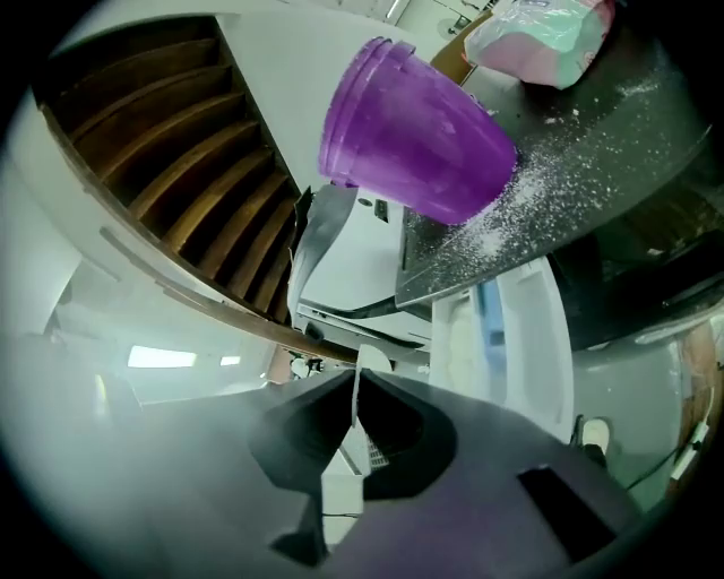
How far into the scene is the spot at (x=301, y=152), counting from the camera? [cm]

About 121.3 cm

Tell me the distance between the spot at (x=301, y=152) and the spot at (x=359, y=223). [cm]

About 130.2 cm

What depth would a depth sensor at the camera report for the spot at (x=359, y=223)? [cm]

About 50.4 cm

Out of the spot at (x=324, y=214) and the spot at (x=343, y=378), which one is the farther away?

The spot at (x=324, y=214)

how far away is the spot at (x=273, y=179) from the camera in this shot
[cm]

About 134.4 cm

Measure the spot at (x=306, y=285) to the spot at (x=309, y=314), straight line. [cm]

About 16.1 cm

